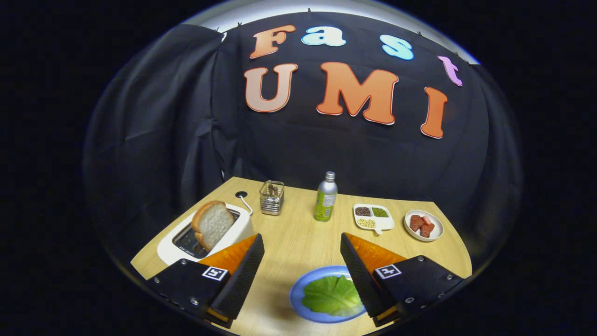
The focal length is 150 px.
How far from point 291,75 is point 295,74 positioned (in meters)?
0.02

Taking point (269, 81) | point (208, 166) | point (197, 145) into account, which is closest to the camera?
point (269, 81)

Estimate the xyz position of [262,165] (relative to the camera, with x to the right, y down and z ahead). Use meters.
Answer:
(-0.232, -0.061, 0.856)

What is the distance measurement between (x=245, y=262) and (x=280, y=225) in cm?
39.0

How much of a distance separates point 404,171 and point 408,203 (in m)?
0.18

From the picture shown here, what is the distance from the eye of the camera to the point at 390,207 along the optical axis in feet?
1.92

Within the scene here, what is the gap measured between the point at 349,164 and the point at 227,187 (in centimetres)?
58.5

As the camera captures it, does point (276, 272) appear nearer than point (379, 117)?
Yes

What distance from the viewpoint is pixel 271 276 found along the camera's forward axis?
27.7 centimetres

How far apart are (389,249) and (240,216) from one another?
1.425 feet

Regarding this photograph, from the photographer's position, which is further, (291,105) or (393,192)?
(393,192)

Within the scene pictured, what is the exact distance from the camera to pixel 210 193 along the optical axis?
0.58 m

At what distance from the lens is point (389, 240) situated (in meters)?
0.40

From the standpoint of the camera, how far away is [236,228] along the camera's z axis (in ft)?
0.74

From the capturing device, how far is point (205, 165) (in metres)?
0.78

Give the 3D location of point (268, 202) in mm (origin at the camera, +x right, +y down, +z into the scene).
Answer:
(-115, 107, 490)

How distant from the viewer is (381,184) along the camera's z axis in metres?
0.70

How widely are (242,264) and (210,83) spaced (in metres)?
0.99

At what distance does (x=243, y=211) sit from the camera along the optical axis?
0.28 m

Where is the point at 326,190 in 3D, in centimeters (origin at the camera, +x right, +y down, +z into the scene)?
(7.0, 5.5, 44.2)

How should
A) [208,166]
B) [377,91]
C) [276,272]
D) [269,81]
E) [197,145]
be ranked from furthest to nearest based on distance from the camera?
1. [208,166]
2. [197,145]
3. [269,81]
4. [377,91]
5. [276,272]

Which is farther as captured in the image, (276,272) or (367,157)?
(367,157)

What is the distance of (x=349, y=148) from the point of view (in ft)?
2.18
